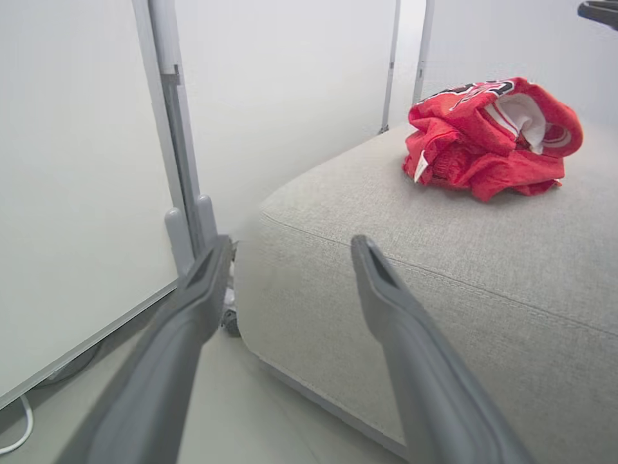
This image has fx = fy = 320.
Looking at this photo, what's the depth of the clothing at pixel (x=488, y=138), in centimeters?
32.5

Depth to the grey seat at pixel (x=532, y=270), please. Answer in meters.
0.273

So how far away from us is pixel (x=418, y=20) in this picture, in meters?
1.285

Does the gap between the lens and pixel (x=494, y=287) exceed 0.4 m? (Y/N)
N

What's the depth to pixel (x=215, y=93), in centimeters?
63.8

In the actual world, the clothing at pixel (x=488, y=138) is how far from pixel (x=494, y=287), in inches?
6.1

